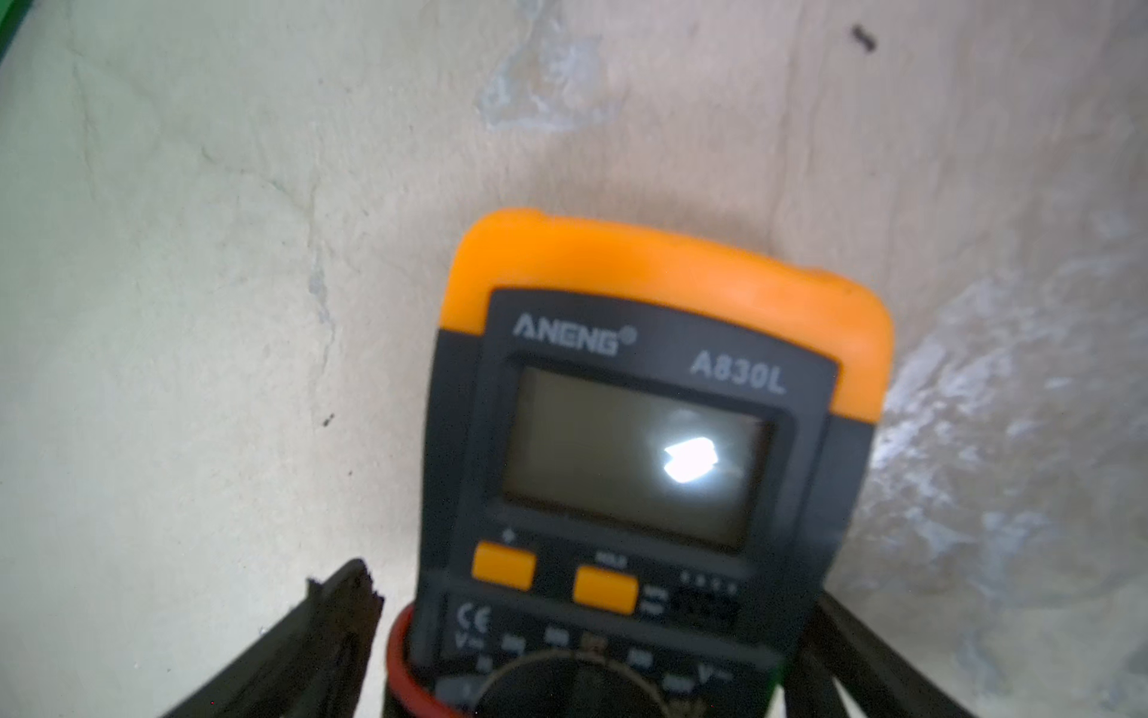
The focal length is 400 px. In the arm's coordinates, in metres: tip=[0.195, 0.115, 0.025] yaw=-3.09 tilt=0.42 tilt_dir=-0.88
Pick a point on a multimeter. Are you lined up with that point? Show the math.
Multimeter: pixel (667, 602)
Where the gripper would land: (568, 586)
Gap right in the image: about 0.023 m
Gap up in the image: about 0.015 m, ignoring height (the point only appears below the landing spot because of the viewpoint)
Image right, in the arm's axes = (cos(yaw), sin(yaw)) = (cos(-3.09), sin(-3.09)) = (-0.999, -0.052)
Image up, in the arm's axes = (-sin(yaw), cos(yaw)) = (0.052, -0.999)
Move = gap right * image right + gap up * image up = 0.023 * (-0.999, -0.052) + 0.015 * (0.052, -0.999) = (-0.022, -0.016) m
Target = tip + move = (0.195, 0.115) + (-0.022, -0.016) = (0.173, 0.099) m
Distance to move = sqrt((-0.022)^2 + (-0.016)^2) = 0.027 m
Lined up (within 0.02 m)? 0.027 >= 0.02, so no
